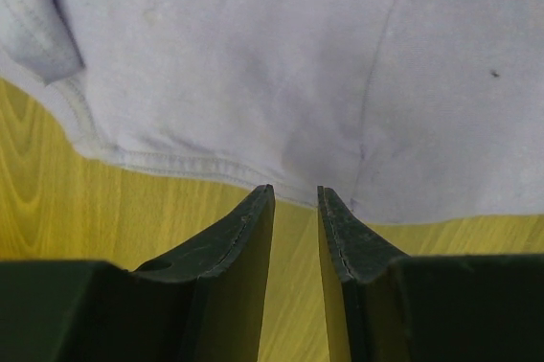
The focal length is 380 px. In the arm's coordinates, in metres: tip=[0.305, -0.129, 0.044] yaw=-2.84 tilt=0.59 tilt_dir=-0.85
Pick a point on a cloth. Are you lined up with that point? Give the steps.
Cloth: pixel (409, 64)
Where the gripper would land: (313, 165)
Error right in the image: about 0.040 m
Error up in the image: about 0.048 m
Image right, in the arm's axes = (cos(yaw), sin(yaw)) = (cos(-2.84), sin(-2.84)) = (-0.955, -0.297)
Image up, in the arm's axes = (-sin(yaw), cos(yaw)) = (0.297, -0.955)
Move = error right * image right + error up * image up = 0.040 * (-0.955, -0.297) + 0.048 * (0.297, -0.955) = (-0.024, -0.058) m
New position = tip + move = (0.305, -0.129) + (-0.024, -0.058) = (0.281, -0.187) m
Length of the move = sqrt((-0.024)^2 + (-0.058)^2) = 0.063 m
Lined up (within 0.02 m)? 0.063 >= 0.02, so no
